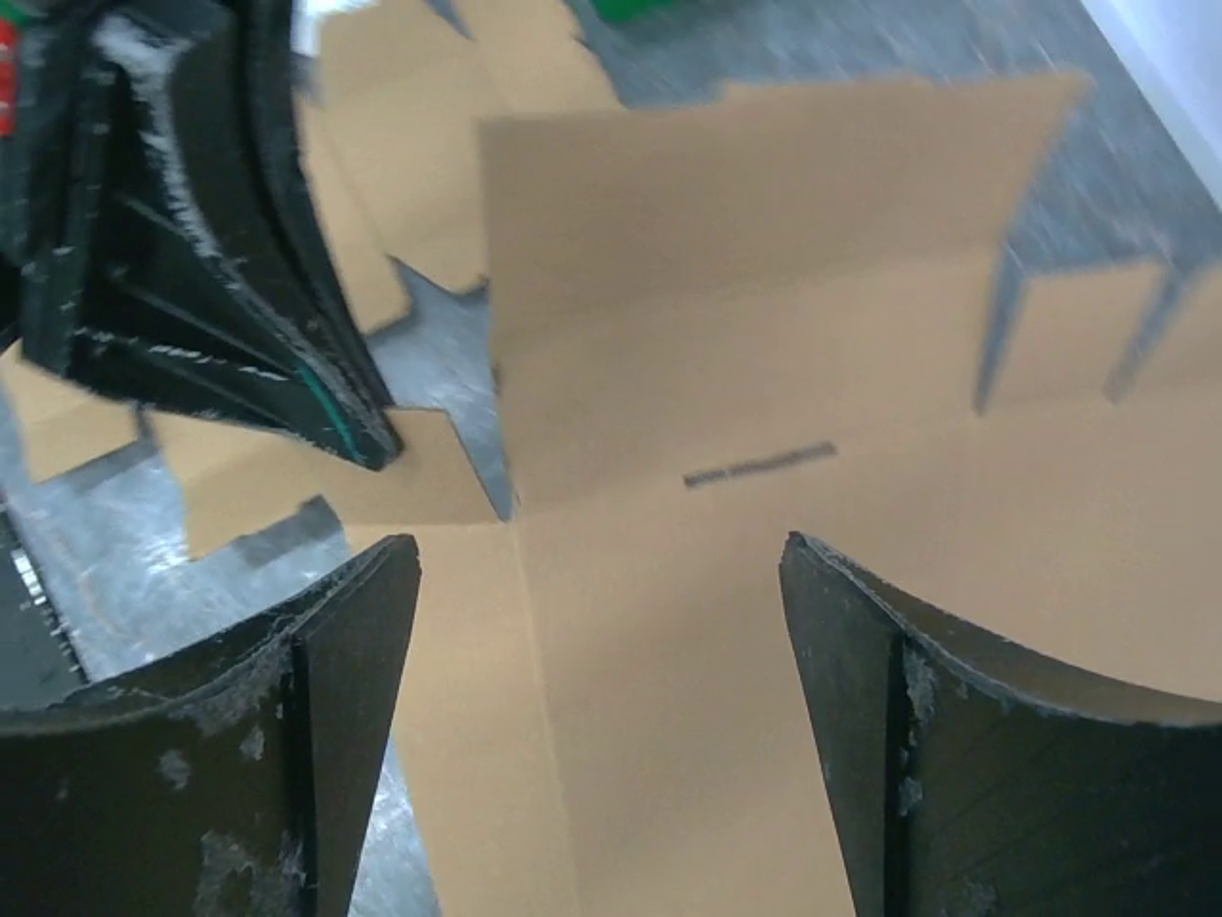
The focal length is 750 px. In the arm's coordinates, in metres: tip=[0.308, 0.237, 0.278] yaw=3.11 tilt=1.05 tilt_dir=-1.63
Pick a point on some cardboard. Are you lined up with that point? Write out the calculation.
Cardboard: pixel (69, 425)
Spot straight below the gripper: (572, 574)
Gap right in the picture ≈ -0.272 m
Gap up in the picture ≈ 0.080 m
Picture right, in the arm's axes = (cos(yaw), sin(yaw)) = (cos(3.11), sin(3.11)) = (-1.000, 0.032)
Picture up, in the arm's axes = (-sin(yaw), cos(yaw)) = (-0.032, -1.000)
Move = gap right · picture right + gap up · picture up = -0.272 · (-1.000, 0.032) + 0.080 · (-0.032, -1.000) = (0.269, -0.089) m
Goal = tip + move = (0.308, 0.237) + (0.269, -0.089) = (0.577, 0.148) m
Distance to move = √(0.269² + (-0.089)²) = 0.283 m
Lined up (within 0.02 m)? 0.283 ≥ 0.02, so no
